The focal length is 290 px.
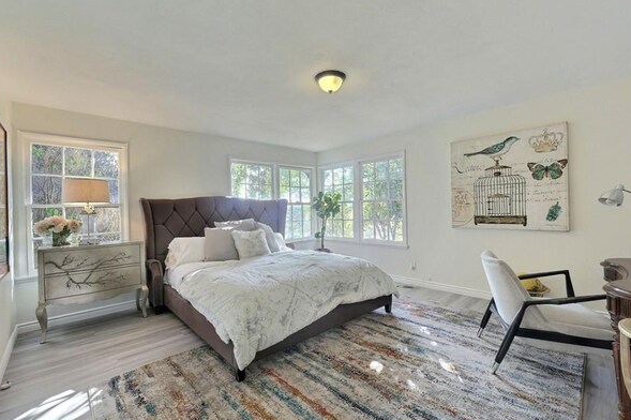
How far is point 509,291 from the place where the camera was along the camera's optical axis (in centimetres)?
221

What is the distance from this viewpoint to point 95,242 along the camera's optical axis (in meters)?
3.39

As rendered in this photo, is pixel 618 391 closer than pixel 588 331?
Yes

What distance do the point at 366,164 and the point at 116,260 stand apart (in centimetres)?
407

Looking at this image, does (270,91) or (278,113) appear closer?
(270,91)

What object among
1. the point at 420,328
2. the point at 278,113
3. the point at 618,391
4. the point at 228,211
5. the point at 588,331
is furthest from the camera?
the point at 228,211

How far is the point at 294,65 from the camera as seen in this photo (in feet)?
8.25

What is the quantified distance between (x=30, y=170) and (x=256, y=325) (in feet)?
10.2

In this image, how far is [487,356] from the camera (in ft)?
8.04

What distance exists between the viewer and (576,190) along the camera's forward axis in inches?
128

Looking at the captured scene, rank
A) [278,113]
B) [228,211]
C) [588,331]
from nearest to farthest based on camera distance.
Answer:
[588,331], [278,113], [228,211]

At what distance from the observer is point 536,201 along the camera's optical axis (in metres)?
3.47

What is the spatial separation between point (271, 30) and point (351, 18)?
0.56m

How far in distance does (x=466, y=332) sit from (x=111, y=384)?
309 cm

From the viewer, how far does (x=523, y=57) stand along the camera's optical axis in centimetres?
250

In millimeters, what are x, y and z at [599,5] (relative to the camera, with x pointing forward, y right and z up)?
(1902, 1823, 1312)

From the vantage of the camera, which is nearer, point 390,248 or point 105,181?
point 105,181

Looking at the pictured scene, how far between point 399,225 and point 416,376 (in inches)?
116

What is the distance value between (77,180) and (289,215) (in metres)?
3.46

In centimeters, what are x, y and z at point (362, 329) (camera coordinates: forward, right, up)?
(301, 48, -124)

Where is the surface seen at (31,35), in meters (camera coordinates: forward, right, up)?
(1.99, -1.99, 1.22)

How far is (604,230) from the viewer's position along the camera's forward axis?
10.1 ft

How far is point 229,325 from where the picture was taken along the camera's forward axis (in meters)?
2.14
